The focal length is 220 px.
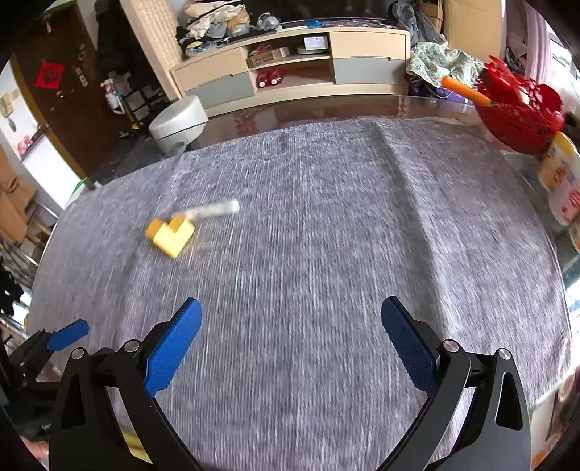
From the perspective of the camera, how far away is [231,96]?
120.4 centimetres

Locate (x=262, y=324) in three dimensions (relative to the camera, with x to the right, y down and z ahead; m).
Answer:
(-0.021, 0.067, 0.164)

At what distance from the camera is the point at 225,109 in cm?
128.0

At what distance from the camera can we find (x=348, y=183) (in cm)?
22.5

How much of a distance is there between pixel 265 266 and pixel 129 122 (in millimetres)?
2358

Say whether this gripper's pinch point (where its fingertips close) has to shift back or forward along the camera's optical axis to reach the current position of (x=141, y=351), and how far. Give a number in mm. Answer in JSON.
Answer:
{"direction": "back", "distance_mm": 69}

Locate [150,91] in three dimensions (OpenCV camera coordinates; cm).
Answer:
(-120.8, -128.4, 134.9)

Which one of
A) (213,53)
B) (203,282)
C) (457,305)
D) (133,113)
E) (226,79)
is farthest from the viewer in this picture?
(133,113)

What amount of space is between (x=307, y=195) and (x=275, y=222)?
45 millimetres

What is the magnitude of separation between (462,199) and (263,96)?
4.548 feet

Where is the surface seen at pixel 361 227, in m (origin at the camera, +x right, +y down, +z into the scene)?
(0.065, -0.010, 0.194)

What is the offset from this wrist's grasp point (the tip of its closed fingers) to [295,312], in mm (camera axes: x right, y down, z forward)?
(4, 20, 36)

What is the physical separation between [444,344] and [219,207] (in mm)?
226

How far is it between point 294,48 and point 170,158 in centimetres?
133.2

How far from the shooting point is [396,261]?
170 mm

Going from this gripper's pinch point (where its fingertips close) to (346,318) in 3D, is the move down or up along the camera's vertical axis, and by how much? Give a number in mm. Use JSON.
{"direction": "down", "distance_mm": 23}

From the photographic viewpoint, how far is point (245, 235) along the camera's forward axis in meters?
0.213

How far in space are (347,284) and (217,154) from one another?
10.20 inches

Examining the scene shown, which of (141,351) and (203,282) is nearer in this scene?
(141,351)

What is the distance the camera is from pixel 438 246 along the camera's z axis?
16.4 centimetres

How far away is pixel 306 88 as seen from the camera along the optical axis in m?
1.158

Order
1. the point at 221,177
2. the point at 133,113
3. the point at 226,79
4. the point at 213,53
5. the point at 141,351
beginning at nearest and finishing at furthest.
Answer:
the point at 141,351 < the point at 221,177 < the point at 213,53 < the point at 226,79 < the point at 133,113

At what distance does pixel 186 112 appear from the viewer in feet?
3.134

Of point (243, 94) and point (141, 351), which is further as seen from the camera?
point (243, 94)

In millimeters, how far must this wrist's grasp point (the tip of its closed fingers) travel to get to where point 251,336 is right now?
59

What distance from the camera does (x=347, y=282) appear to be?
170 millimetres

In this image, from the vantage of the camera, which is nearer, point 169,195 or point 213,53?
point 169,195
